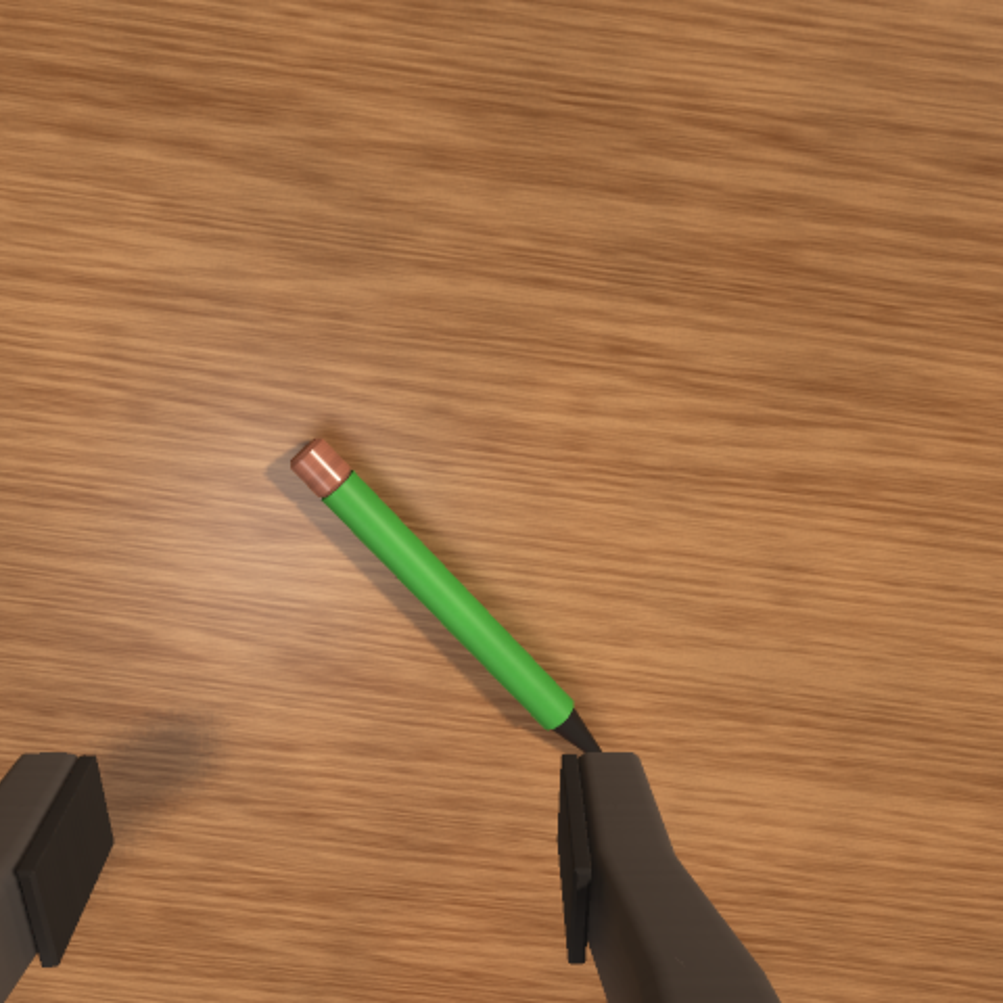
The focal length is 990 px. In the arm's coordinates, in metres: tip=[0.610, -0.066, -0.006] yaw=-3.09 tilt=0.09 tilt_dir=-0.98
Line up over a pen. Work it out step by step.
Pen: pixel (439, 590)
Where the gripper would land: (405, 550)
Error right in the picture ≈ 0.007 m
Error up in the picture ≈ -0.008 m
Picture right, in the arm's axes = (cos(yaw), sin(yaw)) = (cos(-3.09), sin(-3.09)) = (-0.999, -0.052)
Picture up, in the arm's axes = (-sin(yaw), cos(yaw)) = (0.052, -0.999)
Move = error right × picture right + error up × picture up = 0.007 × (-0.999, -0.052) + (-0.008) × (0.052, -0.999) = (-0.007, 0.008) m
New position = tip + move = (0.610, -0.066) + (-0.007, 0.008) = (0.603, -0.058) m
Length of the move = √((-0.007)² + 0.008²) = 0.011 m
Lined up to begin with (within 0.02 m)? 0.011 < 0.02, so yes
